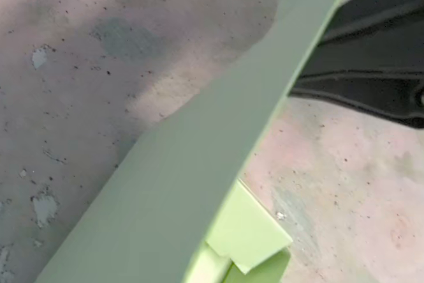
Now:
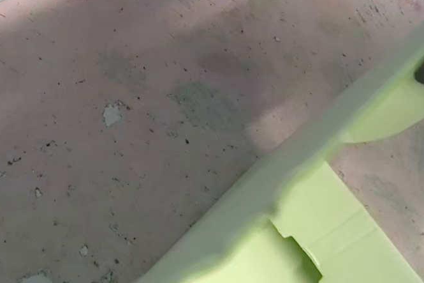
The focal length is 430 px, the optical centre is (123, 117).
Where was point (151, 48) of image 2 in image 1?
out of view
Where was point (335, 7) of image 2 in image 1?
out of view
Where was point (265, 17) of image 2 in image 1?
out of view
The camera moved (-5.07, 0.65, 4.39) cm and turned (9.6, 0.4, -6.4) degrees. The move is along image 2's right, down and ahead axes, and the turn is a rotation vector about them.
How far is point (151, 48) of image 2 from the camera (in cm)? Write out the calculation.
Same point in image 1: out of view, so can't triangulate
Depth ≈ 28.2 cm
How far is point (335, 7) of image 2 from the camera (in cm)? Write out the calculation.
Same point in image 1: out of view, so can't triangulate
Depth ≈ 35.5 cm
